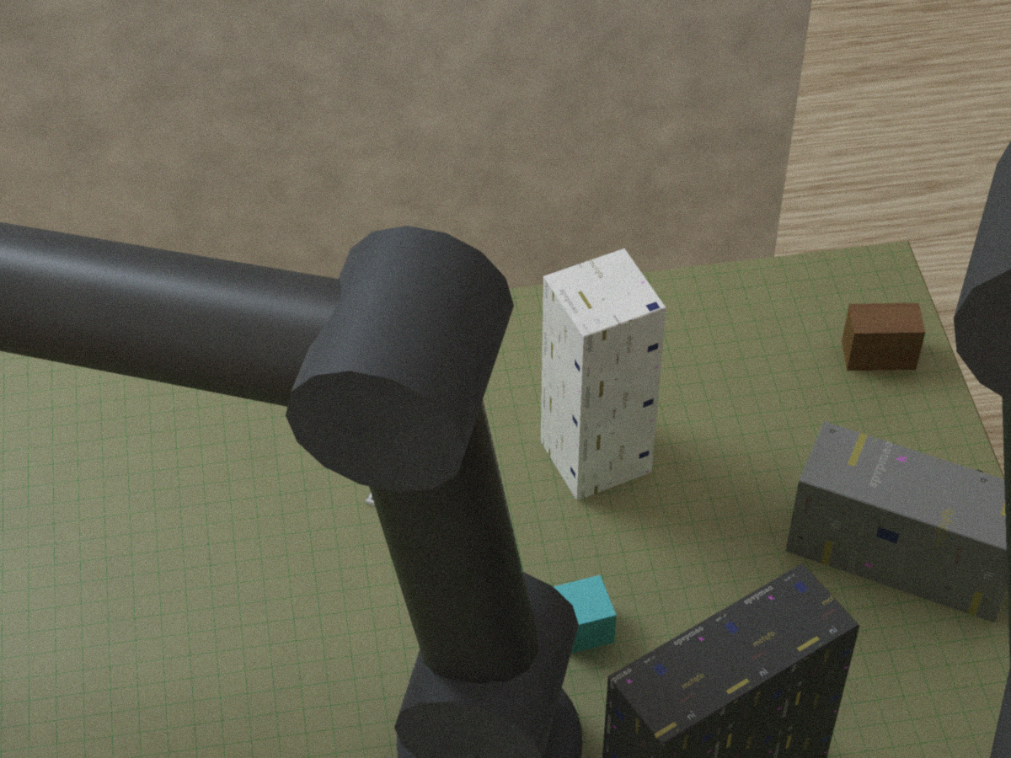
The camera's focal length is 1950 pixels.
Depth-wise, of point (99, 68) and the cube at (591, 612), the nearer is the cube at (591, 612).
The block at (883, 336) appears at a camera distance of 1.60 m.
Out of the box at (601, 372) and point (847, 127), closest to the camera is the box at (601, 372).
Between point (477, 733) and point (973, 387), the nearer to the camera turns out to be point (477, 733).
